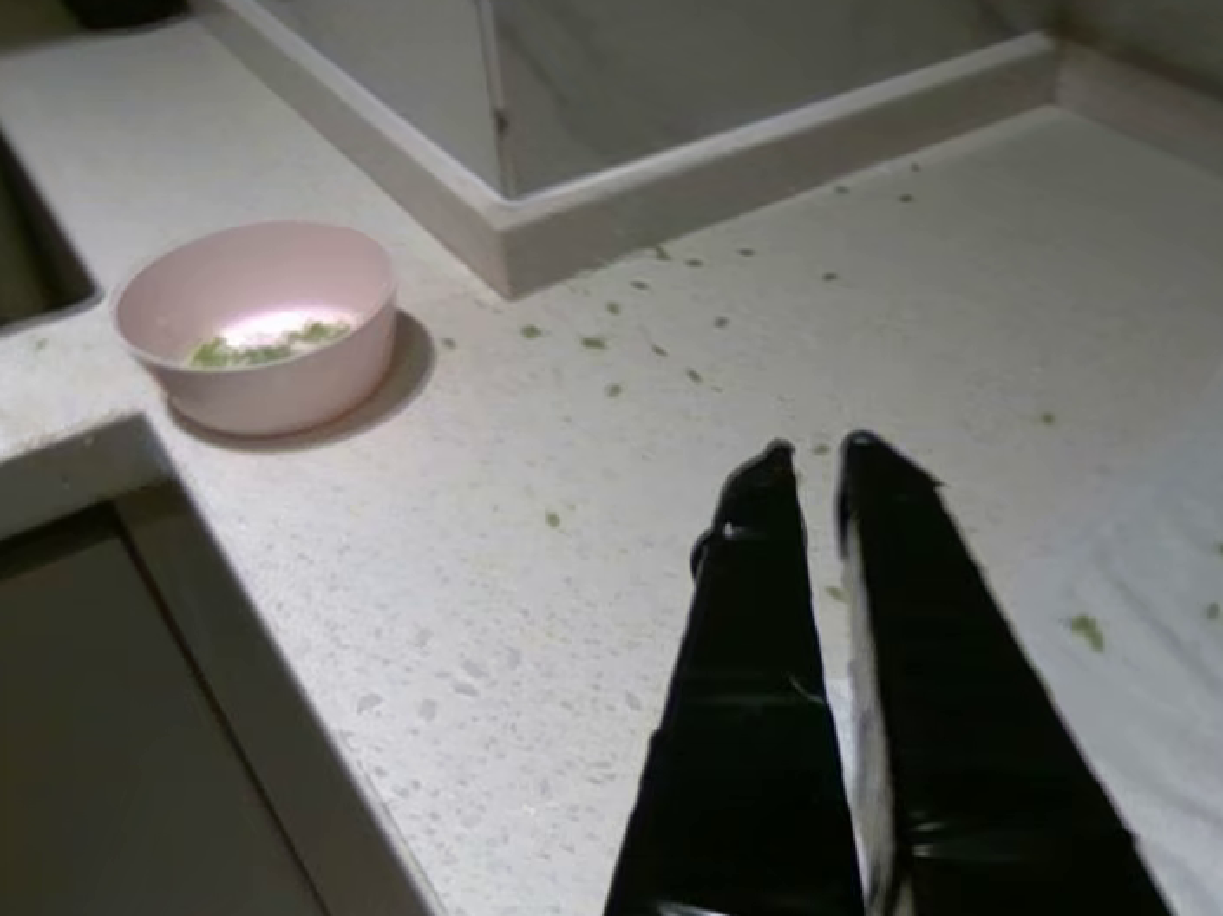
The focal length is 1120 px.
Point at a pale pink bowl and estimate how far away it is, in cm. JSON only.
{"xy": [264, 269], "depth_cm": 55.2}
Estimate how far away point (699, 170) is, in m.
0.601
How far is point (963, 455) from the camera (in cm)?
48.2
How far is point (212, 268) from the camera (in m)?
0.537
